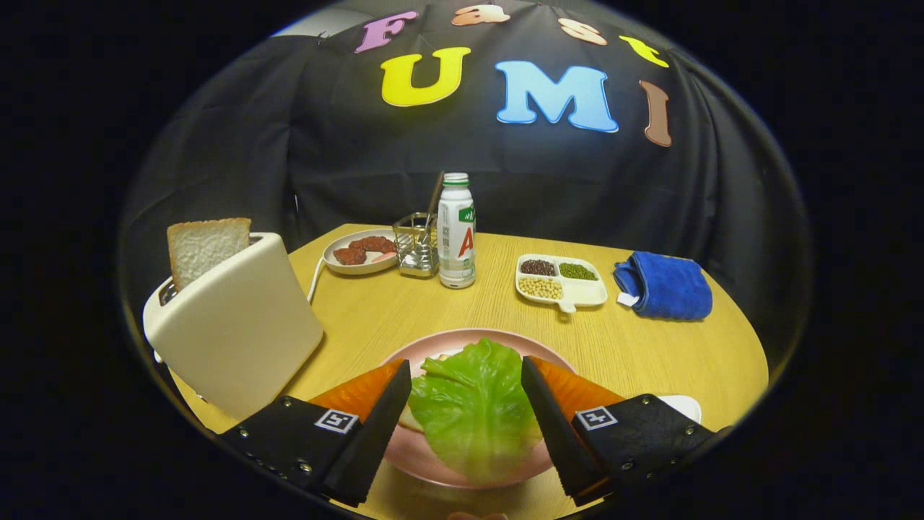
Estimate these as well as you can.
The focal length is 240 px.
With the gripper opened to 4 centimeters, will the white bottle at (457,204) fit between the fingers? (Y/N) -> N
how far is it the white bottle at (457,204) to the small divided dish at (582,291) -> 24.6 centimeters
